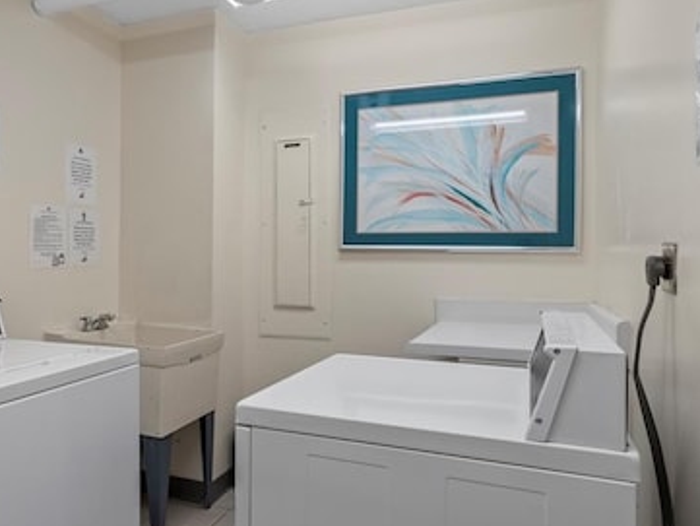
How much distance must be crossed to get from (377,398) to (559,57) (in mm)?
2134

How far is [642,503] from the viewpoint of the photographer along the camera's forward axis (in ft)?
5.46

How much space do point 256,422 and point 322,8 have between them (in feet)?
7.69

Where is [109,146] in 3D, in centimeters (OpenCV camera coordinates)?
(-130, -63, 276)

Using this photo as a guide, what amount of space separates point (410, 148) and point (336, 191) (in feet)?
1.40

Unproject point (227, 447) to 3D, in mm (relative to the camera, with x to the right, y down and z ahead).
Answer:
(-663, 980, 2863)

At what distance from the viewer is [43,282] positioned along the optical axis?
2.34 m

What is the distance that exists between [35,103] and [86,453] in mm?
1635

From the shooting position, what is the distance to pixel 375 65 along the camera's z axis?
2.87 meters

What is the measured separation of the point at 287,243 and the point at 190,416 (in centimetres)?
105

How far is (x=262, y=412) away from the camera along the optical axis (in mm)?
1052

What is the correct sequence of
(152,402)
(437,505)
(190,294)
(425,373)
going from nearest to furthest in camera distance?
1. (437,505)
2. (425,373)
3. (152,402)
4. (190,294)

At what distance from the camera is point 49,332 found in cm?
236

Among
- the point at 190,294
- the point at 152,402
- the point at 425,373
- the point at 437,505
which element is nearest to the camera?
the point at 437,505

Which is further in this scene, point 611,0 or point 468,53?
point 468,53

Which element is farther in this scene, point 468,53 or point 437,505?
point 468,53

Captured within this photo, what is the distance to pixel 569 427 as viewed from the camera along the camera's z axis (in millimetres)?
952

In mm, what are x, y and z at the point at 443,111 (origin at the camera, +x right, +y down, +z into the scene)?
(431, -742, 2786)

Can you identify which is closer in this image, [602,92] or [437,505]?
[437,505]

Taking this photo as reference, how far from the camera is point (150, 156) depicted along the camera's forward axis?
110 inches

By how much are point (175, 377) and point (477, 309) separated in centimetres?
144

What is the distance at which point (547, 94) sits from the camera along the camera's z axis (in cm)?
268

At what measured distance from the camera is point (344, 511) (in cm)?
100
